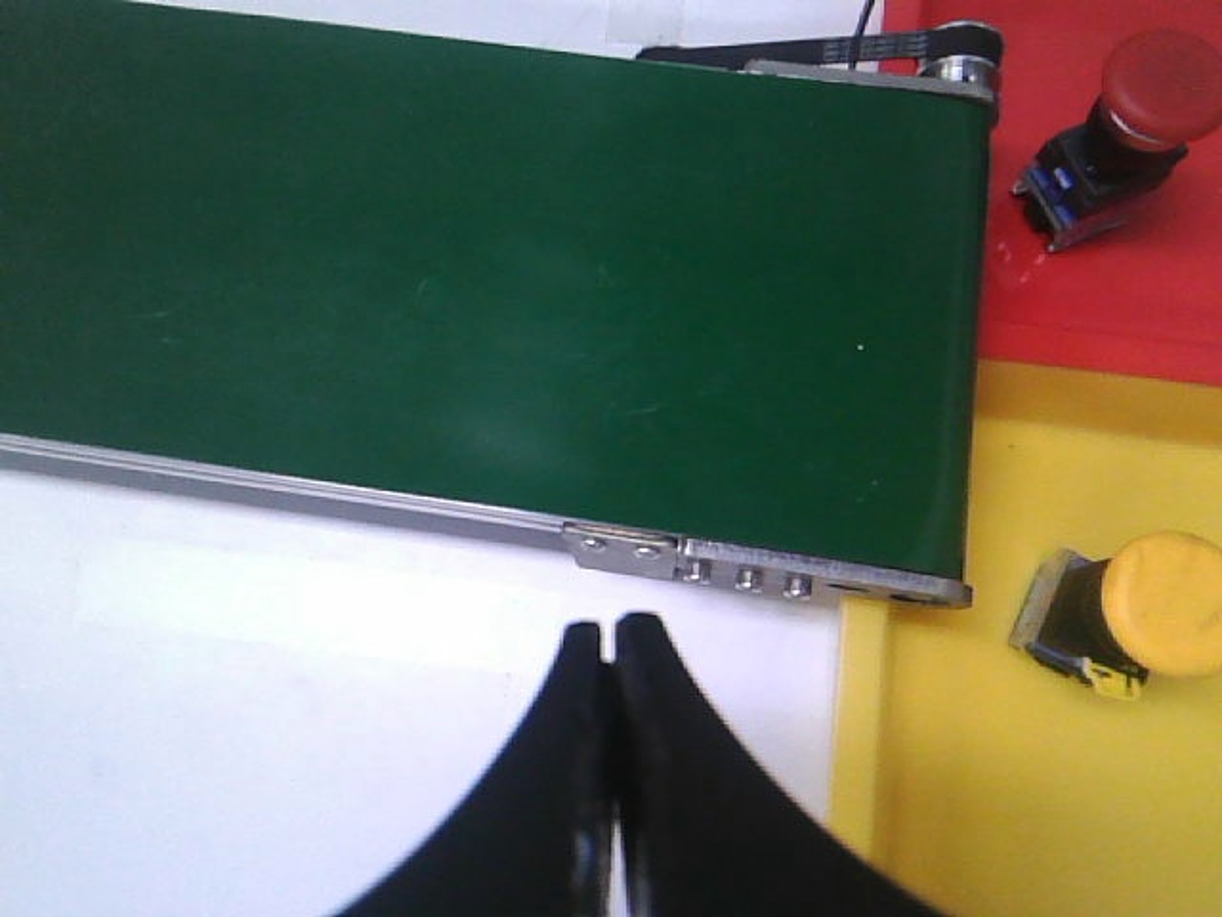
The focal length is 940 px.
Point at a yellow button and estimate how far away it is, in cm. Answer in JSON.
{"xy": [1165, 577], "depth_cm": 24.9}
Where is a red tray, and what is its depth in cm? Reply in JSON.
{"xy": [1127, 300], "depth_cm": 34.6}
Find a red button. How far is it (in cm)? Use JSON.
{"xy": [1165, 71], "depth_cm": 28.5}
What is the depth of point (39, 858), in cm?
31.0
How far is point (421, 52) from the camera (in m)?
0.303
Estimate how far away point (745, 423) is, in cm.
26.8
